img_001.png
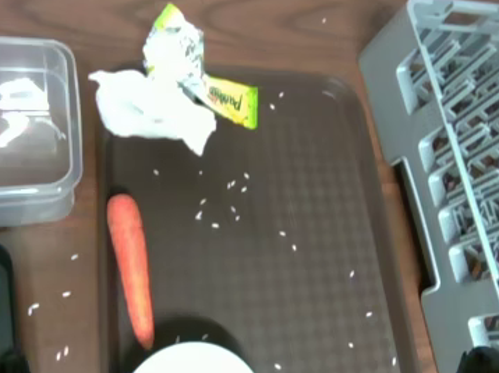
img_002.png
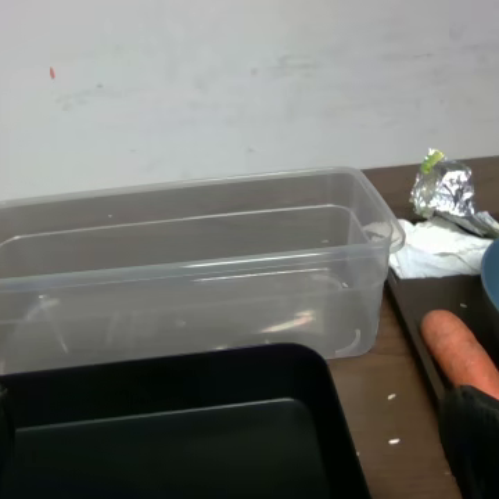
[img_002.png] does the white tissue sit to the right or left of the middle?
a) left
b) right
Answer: b)
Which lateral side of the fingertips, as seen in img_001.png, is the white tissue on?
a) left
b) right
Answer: a)
